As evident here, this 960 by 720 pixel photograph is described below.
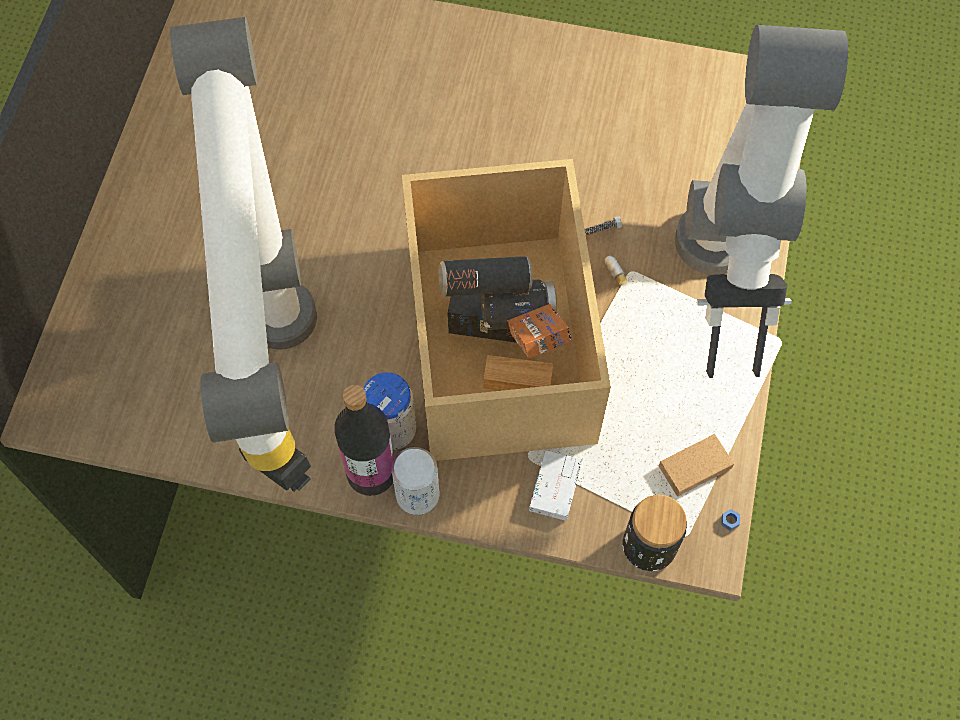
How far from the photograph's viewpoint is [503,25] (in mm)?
2361

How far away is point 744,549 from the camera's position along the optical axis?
76.89 inches

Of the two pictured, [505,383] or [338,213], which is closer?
[505,383]

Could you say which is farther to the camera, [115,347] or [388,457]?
[115,347]

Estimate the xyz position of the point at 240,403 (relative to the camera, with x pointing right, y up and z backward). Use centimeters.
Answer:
(-29.0, -5.3, -158.1)

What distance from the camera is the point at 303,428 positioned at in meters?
2.034

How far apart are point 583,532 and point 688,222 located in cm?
52.6

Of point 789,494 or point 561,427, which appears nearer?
point 561,427

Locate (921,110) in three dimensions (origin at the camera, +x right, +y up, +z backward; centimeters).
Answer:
(115.9, 65.5, -342.5)

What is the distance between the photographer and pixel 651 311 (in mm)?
2117

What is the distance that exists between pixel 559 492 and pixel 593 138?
2.155 ft

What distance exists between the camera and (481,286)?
1921mm

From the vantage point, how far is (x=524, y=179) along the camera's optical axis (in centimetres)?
199.4

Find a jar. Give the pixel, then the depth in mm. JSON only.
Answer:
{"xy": [654, 532], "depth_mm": 1830}

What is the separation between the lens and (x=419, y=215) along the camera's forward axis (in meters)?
2.056

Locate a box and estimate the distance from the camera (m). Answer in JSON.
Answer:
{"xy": [555, 485], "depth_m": 1.972}

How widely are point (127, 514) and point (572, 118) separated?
1223 millimetres

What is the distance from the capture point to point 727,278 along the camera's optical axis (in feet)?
5.782

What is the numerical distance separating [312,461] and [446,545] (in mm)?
974
